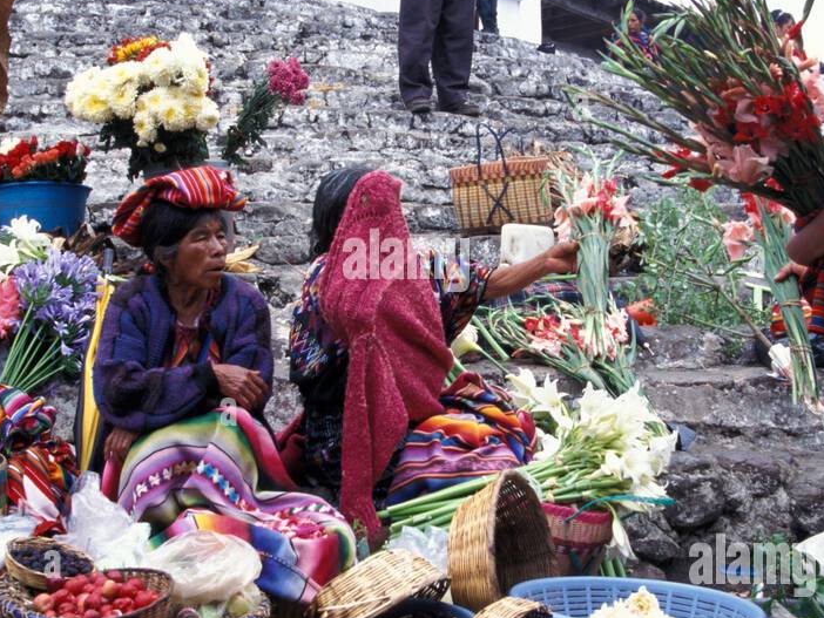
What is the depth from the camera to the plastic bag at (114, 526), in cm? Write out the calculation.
Opposite edges: (71, 495), (142, 567)
Real span parallel to the image plane ≈ 28.1 cm
Apparent span = √((142 − 71)² + (567 − 495)²) = 101 px
Focal length ≈ 1180 px
Distance = focal length × real span ÷ apparent span = 1180 × 28.1 ÷ 101 = 328.3 cm
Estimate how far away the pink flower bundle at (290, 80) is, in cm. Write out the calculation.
Opposite edges: (289, 56), (289, 105)
Real span parallel to the image plane ≈ 24.7 cm
Apparent span = 105 − 56 = 49 px
Distance = focal length × real span ÷ apparent span = 1180 × 24.7 ÷ 49 = 594.8 cm
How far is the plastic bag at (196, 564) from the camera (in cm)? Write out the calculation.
Opposite edges: (145, 566), (261, 566)
Real span parallel to the image plane ≈ 28.8 cm
Apparent span = 261 − 145 = 116 px
Distance = focal length × real span ÷ apparent span = 1180 × 28.8 ÷ 116 = 293.0 cm
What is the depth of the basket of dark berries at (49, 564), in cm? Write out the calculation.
Opposite edges: (7, 571), (92, 561)
Real span parallel to the image plane ≈ 21.3 cm
Apparent span = √((92 − 7)² + (571 − 561)²) = 86 px
Distance = focal length × real span ÷ apparent span = 1180 × 21.3 ÷ 86 = 292.3 cm
